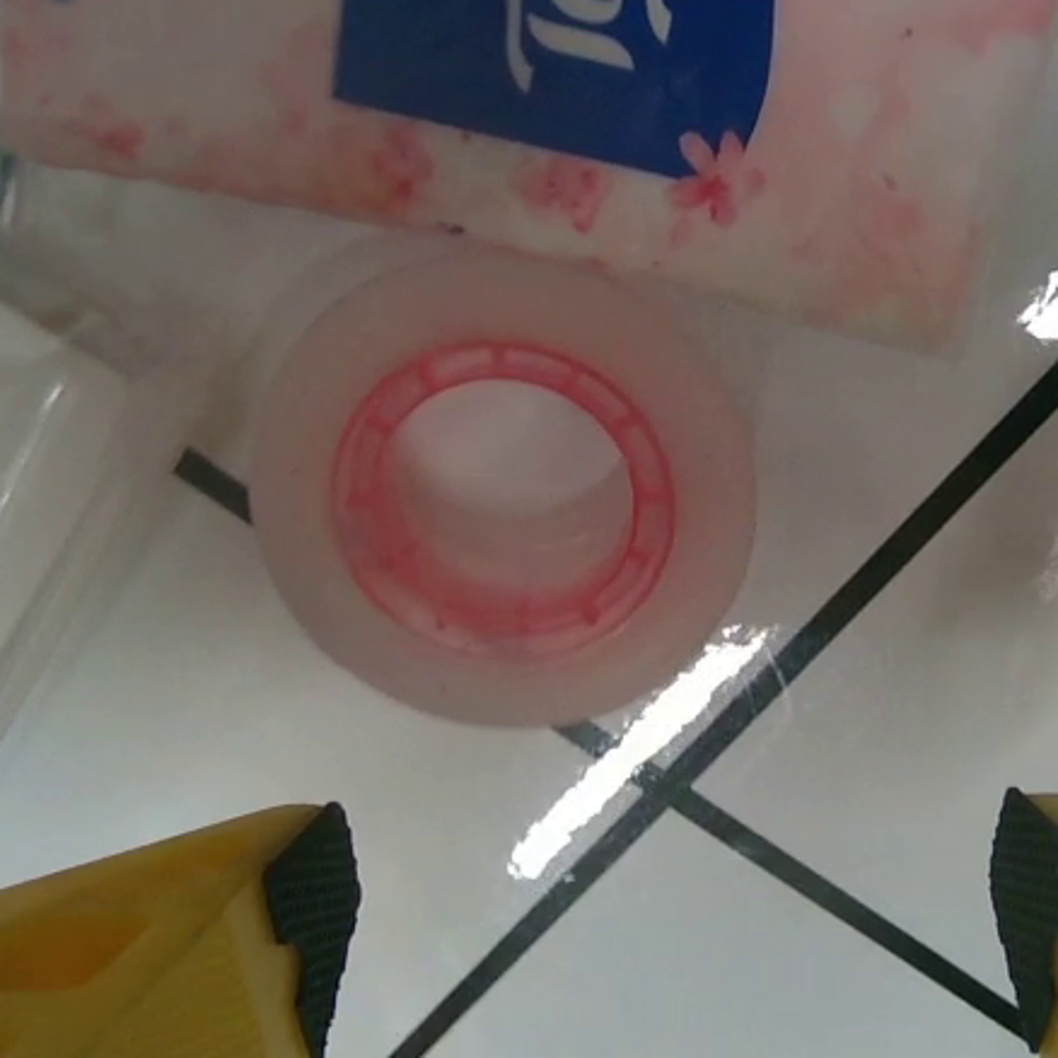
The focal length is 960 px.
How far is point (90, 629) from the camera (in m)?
0.113
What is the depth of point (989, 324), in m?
0.100
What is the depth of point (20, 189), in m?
0.095
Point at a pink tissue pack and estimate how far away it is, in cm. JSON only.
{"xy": [605, 78], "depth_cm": 6.7}
